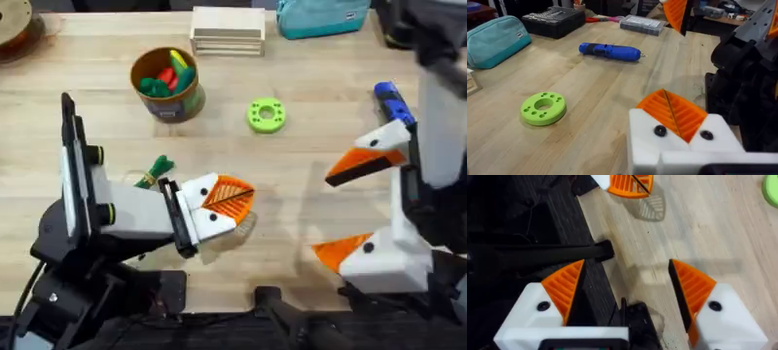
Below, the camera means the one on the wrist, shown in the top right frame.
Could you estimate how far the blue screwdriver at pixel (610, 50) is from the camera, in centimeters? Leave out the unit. 57
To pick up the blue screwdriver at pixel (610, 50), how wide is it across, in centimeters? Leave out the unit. 5
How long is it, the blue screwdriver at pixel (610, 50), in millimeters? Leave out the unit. 210
